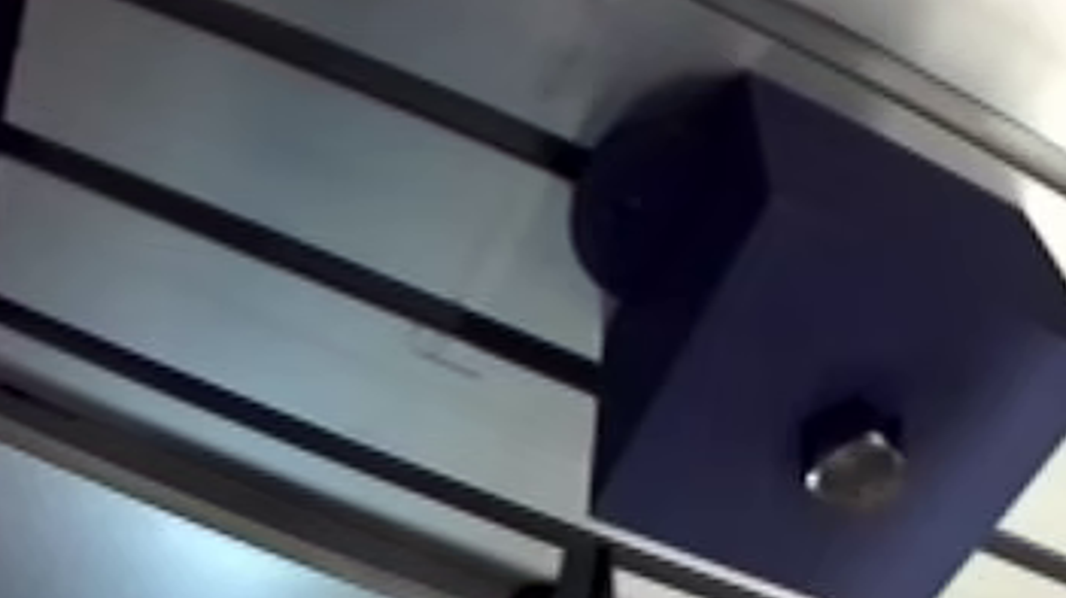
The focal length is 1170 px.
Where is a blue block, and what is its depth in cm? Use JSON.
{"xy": [766, 308], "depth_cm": 19.8}
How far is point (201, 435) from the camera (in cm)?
29.8
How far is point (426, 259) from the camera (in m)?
0.269
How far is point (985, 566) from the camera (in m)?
0.329
